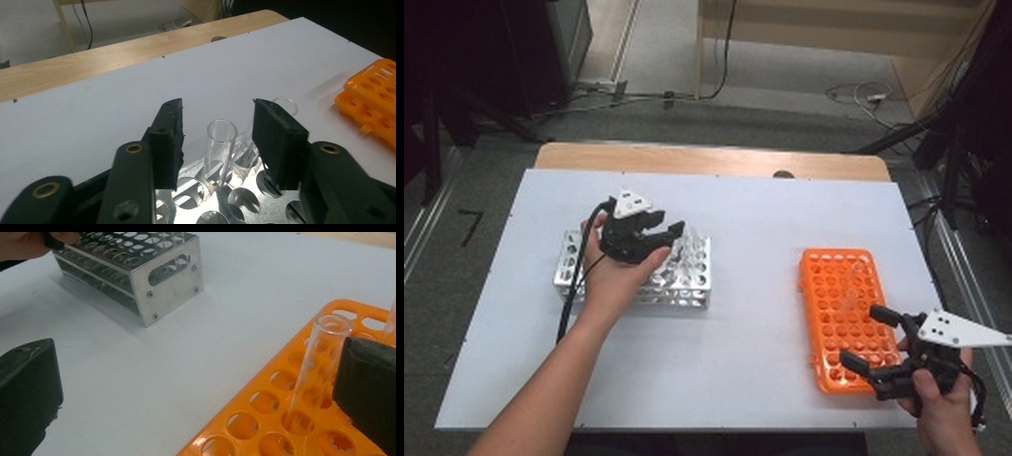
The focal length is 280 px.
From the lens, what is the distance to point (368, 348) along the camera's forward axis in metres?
0.08

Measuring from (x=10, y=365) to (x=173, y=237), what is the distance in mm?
294

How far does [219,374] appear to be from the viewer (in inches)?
10.40

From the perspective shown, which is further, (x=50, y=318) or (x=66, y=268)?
(x=66, y=268)

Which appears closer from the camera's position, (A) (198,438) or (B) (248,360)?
(A) (198,438)

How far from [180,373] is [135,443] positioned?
8.0 centimetres

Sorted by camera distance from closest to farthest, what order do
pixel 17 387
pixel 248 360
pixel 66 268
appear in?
1. pixel 17 387
2. pixel 248 360
3. pixel 66 268

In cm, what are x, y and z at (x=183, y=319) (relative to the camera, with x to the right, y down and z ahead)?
(-1.8, -2.9, 33.3)

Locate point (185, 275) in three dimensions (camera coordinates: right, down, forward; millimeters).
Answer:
(-15, -83, 341)

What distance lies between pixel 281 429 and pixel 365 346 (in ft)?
0.32

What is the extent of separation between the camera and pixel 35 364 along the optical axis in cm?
6.9

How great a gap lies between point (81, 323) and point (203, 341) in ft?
0.55

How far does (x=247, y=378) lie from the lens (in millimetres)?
257

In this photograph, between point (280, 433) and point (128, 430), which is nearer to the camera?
point (280, 433)

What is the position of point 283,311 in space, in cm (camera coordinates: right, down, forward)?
(9.5, -3.6, 32.3)

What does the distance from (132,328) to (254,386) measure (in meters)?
0.19

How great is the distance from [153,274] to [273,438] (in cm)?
22.4

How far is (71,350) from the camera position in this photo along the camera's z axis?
0.32 metres

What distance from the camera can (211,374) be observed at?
0.27 m

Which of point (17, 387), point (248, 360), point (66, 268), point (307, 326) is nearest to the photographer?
point (17, 387)

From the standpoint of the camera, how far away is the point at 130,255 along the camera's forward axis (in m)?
0.31

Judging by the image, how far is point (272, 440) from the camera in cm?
16.2

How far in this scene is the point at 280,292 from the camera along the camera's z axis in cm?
35.1
